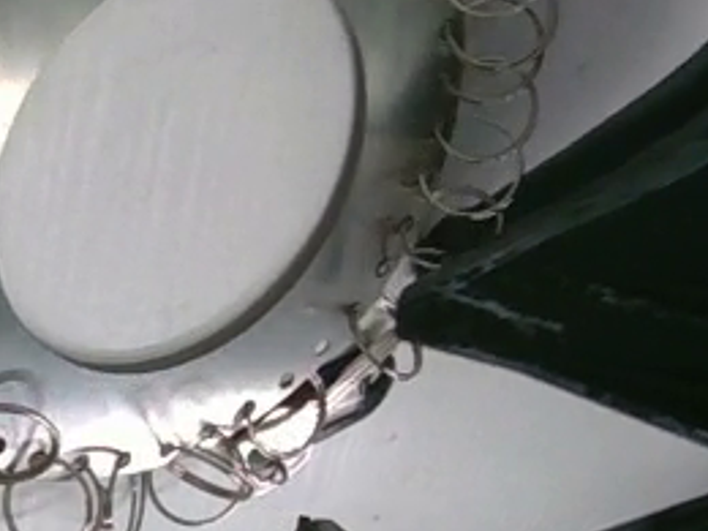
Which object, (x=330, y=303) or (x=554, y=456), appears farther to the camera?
(x=554, y=456)

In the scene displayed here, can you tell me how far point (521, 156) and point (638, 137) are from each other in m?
0.055

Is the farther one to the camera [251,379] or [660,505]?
[660,505]

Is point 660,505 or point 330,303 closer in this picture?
point 330,303

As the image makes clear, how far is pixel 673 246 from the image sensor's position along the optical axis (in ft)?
0.722

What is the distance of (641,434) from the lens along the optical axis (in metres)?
0.377

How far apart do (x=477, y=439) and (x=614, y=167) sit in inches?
4.59

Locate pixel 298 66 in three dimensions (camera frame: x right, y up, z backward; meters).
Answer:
(-0.011, 0.035, -0.220)

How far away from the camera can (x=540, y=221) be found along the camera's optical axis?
0.230 m

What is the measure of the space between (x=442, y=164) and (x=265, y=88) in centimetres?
5.4

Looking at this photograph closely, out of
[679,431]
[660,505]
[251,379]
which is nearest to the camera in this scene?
[679,431]

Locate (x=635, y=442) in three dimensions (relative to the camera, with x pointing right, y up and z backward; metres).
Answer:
(0.085, -0.055, -0.378)

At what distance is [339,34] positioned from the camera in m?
0.222

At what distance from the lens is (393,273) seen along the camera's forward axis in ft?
0.860

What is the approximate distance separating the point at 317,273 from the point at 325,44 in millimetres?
48

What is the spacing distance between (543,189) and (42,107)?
0.098 metres

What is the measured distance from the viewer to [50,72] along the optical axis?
0.186 m

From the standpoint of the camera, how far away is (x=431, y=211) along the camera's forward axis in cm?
26.0

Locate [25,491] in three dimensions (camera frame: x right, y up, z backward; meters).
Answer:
(-0.064, -0.044, -0.222)

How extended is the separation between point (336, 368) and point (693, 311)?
78 millimetres

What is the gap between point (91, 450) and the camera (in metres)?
0.228

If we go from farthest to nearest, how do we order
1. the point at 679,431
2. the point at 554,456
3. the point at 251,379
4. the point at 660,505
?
the point at 660,505, the point at 554,456, the point at 251,379, the point at 679,431

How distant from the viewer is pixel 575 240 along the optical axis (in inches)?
8.94
